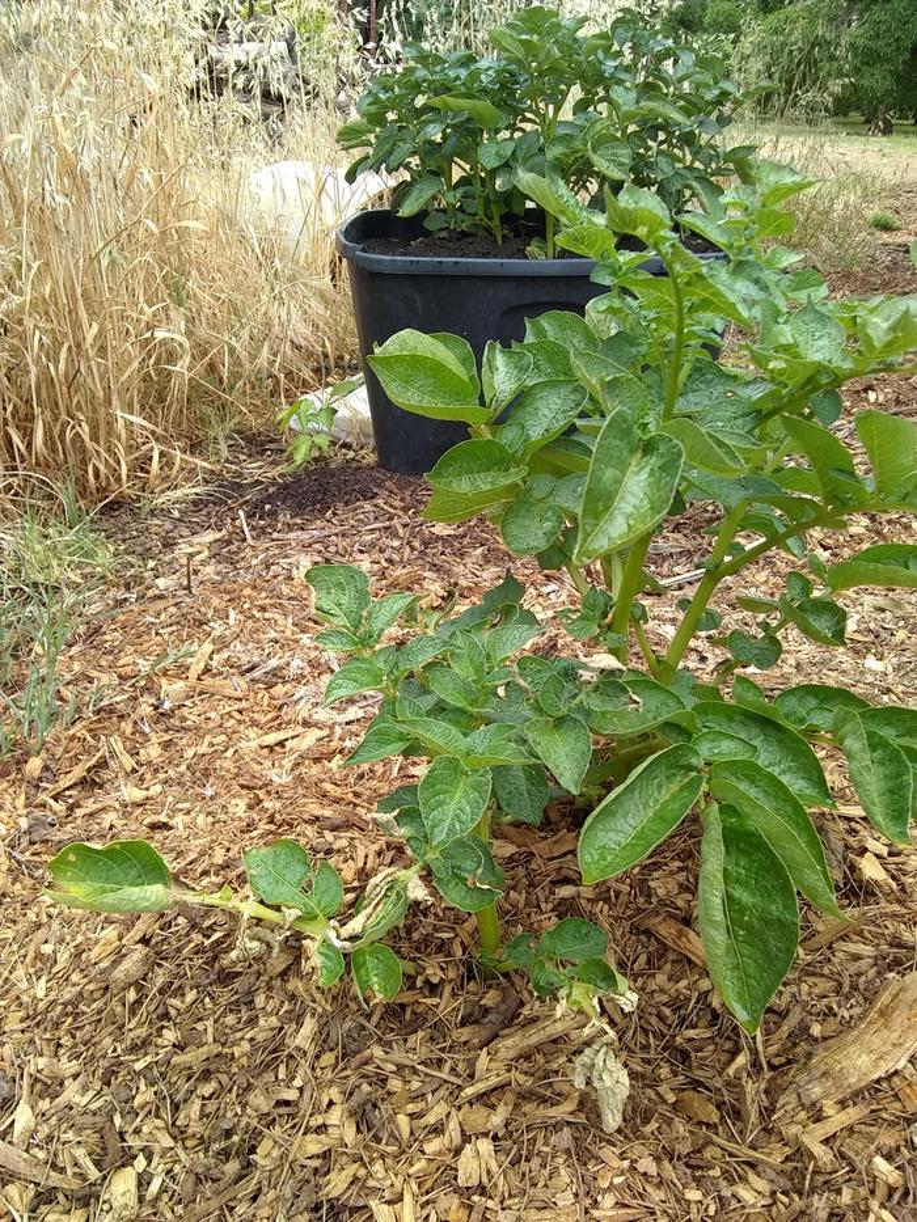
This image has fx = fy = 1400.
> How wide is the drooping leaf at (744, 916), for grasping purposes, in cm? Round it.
4 cm
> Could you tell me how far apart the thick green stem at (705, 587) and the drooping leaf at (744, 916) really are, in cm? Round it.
18 cm
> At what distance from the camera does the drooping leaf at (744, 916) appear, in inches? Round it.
23 in
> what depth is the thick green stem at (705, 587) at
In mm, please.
692 mm
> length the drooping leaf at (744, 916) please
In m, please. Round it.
0.09 m
